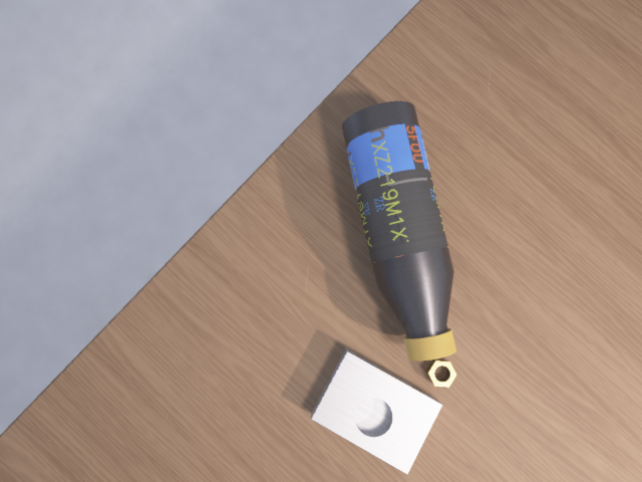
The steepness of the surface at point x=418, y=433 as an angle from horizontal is 0°.
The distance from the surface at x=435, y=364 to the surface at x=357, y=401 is 57 millimeters.
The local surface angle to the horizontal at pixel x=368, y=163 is 41°.
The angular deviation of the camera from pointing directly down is 6°.
